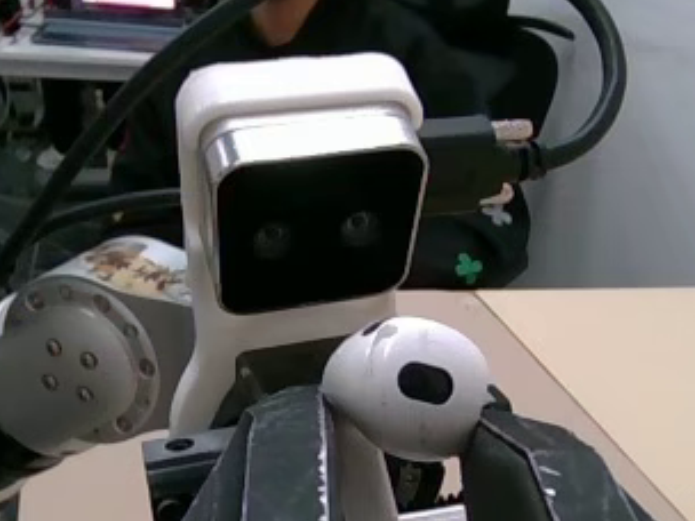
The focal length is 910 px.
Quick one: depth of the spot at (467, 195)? 19.4 centimetres.
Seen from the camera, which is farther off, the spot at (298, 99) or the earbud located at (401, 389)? The spot at (298, 99).
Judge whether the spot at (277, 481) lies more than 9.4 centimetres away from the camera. No.
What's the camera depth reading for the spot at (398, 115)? 16.8 centimetres.
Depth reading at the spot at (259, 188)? 16.3 centimetres.
